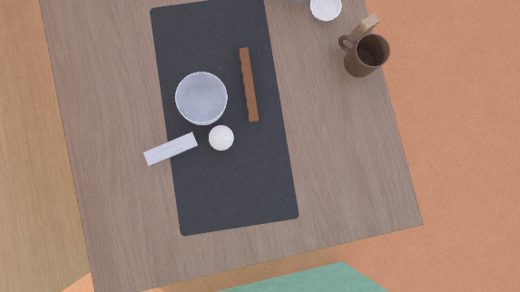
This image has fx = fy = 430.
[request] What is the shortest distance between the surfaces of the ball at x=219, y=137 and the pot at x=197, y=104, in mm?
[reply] 9
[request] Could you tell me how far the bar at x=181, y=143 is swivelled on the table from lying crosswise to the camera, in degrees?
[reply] 24
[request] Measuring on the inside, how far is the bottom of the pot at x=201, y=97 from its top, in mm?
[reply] 83
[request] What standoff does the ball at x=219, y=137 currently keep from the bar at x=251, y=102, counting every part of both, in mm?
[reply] 45
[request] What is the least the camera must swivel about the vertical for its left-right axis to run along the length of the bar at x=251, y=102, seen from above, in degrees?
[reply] 82
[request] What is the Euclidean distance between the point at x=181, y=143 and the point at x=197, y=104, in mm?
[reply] 93
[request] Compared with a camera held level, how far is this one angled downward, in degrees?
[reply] 83
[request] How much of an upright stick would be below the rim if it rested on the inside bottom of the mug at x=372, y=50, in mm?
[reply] 85
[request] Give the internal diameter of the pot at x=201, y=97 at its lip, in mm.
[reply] 99
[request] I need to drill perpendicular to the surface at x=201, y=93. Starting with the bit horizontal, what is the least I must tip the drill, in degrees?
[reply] 90
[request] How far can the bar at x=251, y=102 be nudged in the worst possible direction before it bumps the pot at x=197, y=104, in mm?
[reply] 47
